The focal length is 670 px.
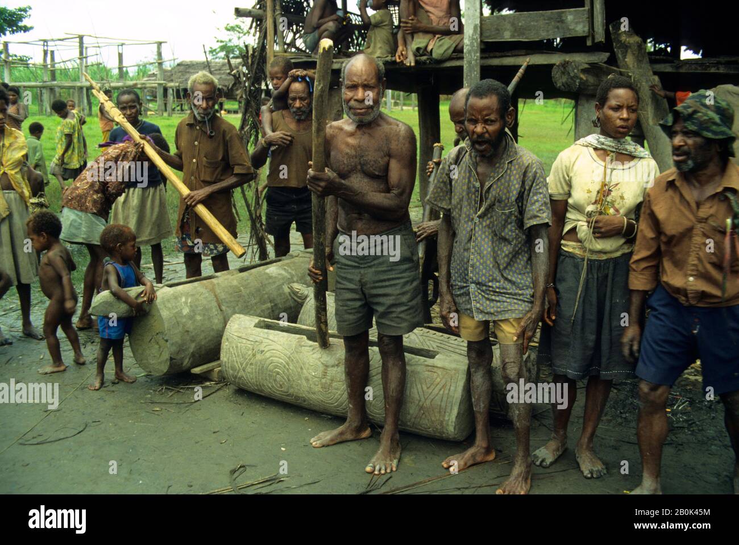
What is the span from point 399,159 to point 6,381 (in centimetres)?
348

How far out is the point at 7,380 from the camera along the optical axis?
5055 mm

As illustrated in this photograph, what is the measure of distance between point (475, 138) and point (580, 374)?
1346mm

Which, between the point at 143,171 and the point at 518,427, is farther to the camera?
the point at 143,171

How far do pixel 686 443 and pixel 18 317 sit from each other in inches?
230

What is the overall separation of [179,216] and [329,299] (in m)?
1.58

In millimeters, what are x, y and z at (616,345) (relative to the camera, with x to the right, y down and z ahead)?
(1280, 380, 3498)

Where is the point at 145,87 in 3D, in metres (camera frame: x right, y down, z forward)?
(-8.73, -7.21, 26.27)

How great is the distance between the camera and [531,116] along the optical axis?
3572 centimetres

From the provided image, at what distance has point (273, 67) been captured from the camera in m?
6.19

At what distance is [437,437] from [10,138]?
4.52 meters

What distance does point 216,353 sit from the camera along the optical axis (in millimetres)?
5180

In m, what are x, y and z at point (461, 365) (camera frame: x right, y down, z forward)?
(0.54, 0.55, 3.99)

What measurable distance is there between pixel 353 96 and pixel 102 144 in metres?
3.47

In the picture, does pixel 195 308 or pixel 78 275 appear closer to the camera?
pixel 195 308

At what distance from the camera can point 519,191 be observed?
3.40 meters

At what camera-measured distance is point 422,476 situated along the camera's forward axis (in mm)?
3678

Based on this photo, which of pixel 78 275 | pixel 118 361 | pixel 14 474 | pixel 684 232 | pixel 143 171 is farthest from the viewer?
pixel 78 275

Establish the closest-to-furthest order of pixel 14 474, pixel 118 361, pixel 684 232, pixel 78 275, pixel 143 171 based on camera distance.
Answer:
1. pixel 684 232
2. pixel 14 474
3. pixel 118 361
4. pixel 143 171
5. pixel 78 275

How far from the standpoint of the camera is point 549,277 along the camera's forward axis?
358cm

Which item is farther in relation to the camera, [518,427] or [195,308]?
[195,308]

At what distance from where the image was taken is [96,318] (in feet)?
21.3

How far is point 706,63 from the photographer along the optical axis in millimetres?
6172
